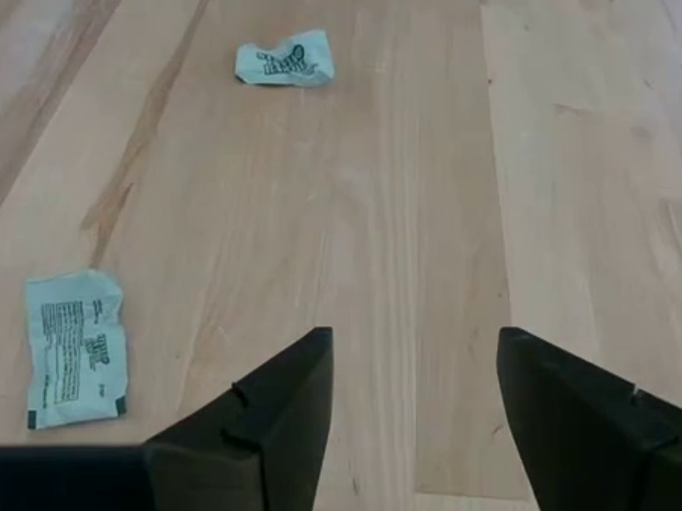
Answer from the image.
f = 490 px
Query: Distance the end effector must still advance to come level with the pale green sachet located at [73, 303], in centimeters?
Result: about 8 centimeters
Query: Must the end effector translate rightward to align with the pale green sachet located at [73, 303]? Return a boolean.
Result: false
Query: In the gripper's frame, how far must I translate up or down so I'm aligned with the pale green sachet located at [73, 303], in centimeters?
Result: 3 centimeters down
